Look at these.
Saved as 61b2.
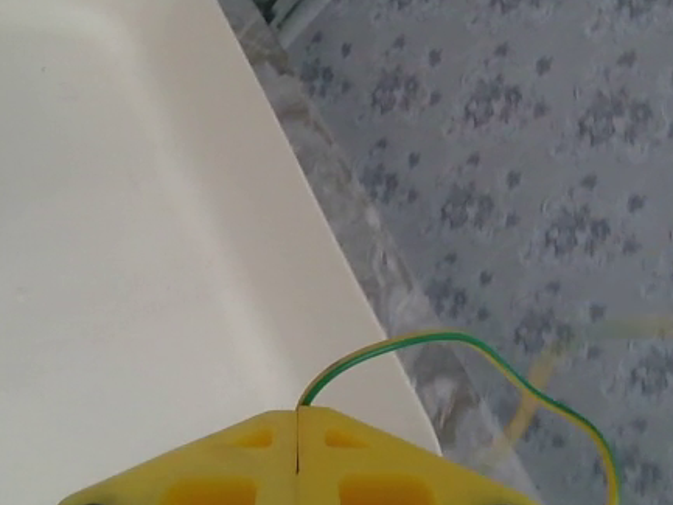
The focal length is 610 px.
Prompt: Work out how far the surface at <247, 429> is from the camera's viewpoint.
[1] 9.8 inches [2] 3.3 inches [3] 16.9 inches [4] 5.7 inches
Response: 2

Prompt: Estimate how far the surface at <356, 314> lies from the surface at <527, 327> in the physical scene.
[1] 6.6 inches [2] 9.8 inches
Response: 2

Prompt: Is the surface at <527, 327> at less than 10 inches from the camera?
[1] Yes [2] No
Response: 2

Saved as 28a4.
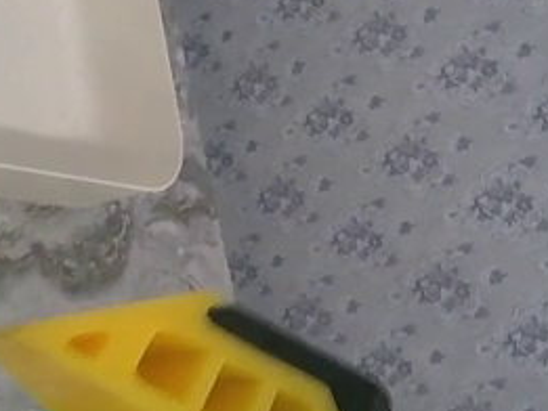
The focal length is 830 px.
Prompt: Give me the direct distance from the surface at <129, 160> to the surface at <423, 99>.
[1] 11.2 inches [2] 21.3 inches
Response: 1

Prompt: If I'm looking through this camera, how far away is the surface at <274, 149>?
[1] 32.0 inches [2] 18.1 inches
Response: 1

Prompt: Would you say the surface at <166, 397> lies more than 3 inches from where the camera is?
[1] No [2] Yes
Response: 2

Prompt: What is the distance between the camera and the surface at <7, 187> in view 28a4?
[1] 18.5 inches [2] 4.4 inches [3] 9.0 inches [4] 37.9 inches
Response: 1

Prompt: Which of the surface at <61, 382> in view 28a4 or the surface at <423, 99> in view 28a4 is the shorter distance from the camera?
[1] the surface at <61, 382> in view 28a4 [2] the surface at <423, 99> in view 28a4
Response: 1

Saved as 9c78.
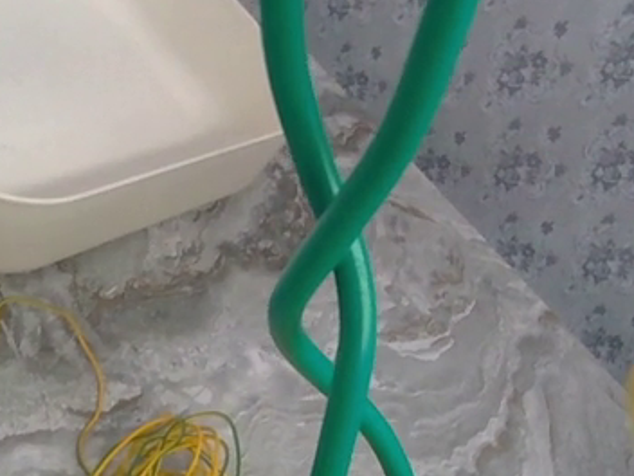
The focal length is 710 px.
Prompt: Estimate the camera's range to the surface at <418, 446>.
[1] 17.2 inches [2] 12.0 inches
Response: 1

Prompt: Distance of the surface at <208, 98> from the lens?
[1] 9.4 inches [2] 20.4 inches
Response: 2

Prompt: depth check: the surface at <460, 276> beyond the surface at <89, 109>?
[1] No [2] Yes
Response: 2

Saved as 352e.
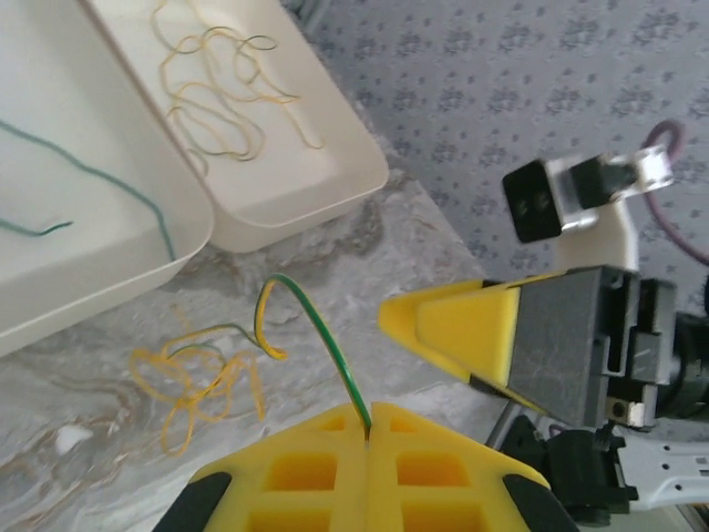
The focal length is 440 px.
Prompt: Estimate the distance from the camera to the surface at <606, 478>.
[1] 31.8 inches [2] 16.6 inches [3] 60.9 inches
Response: 2

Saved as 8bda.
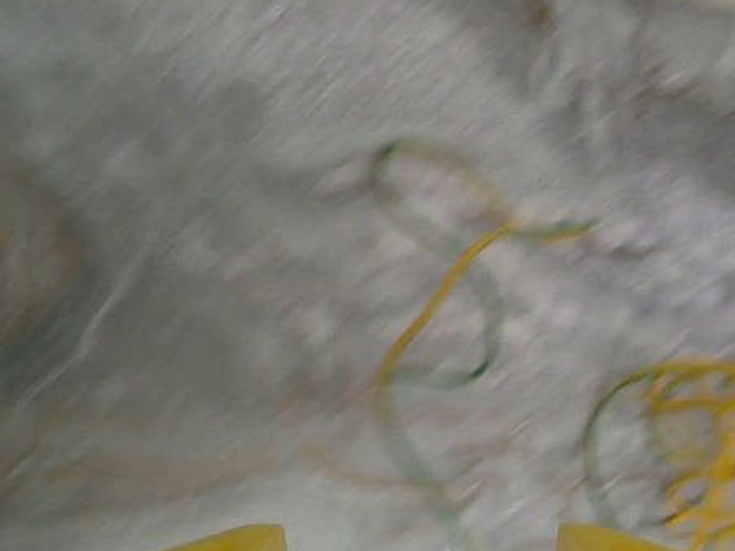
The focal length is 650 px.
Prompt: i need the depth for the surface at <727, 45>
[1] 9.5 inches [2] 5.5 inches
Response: 1

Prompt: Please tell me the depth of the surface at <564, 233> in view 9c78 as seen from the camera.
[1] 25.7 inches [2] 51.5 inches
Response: 1

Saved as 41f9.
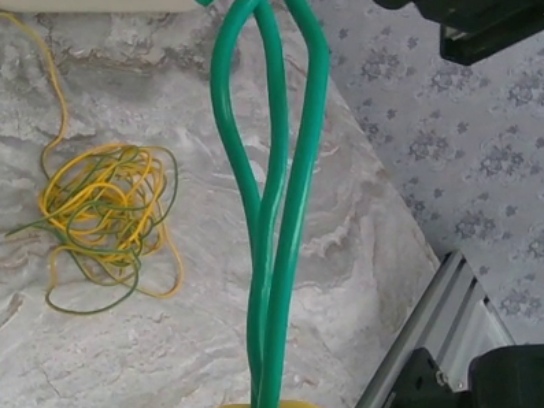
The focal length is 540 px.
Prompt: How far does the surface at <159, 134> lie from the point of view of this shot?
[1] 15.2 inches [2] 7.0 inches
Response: 1

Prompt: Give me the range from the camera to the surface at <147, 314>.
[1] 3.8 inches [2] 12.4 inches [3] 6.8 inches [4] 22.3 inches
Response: 2

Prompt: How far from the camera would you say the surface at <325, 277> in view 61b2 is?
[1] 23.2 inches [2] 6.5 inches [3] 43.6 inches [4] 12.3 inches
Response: 4

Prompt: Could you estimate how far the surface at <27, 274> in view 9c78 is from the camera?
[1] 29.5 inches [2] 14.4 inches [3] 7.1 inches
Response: 2

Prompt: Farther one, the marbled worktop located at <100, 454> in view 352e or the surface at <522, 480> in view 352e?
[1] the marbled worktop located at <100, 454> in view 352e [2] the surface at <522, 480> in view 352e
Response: 1

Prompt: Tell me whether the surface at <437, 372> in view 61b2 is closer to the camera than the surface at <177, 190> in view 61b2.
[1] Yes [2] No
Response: 2

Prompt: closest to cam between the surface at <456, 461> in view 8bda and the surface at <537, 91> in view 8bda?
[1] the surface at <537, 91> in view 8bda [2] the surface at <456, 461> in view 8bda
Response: 2

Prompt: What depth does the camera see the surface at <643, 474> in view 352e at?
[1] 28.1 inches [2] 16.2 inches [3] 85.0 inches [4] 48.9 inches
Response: 2

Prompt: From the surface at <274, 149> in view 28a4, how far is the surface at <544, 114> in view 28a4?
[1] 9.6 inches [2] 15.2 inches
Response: 1

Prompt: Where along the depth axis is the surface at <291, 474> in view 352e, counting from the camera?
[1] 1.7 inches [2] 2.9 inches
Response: 2

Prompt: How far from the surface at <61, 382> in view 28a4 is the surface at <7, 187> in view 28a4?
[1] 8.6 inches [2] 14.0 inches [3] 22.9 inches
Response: 2

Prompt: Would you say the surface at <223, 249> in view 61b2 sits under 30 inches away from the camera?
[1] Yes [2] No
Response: 1

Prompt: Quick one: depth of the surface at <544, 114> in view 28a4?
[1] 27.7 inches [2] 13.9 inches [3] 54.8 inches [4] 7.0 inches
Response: 1

